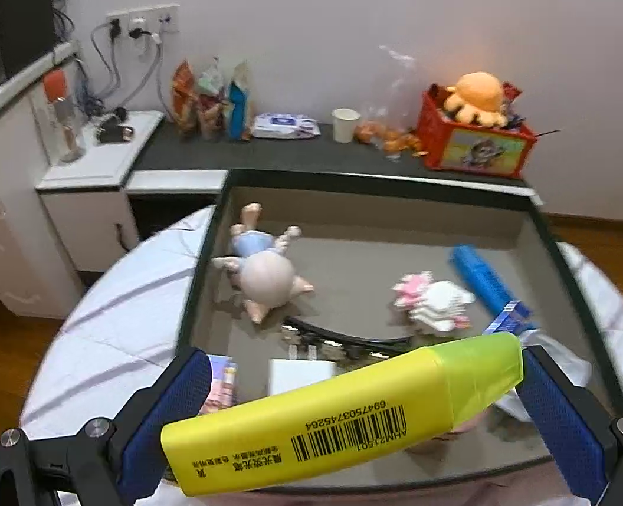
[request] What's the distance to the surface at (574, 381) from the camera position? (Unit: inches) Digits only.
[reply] 6.9
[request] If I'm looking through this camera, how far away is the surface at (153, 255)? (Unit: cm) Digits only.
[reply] 30.0
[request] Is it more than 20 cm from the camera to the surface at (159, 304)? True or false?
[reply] true
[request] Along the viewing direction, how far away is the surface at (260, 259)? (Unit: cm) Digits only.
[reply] 24.9
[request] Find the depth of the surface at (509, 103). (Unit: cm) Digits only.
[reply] 99.4
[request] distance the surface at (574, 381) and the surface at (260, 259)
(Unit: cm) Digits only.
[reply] 22.7
